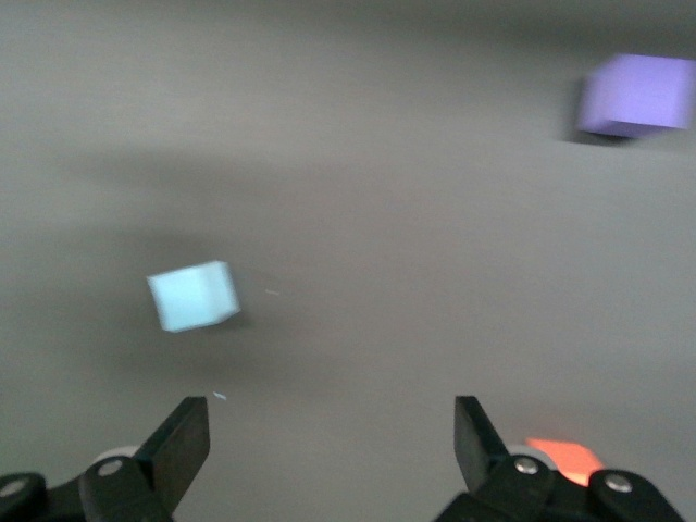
From the camera's point of view, is point (x=533, y=268) more than 10 in away?
Answer:
Yes.
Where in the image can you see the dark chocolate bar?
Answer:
I can't tell, because I don't see any dark chocolate bar.
Point to the orange block.
Answer:
(x=563, y=458)
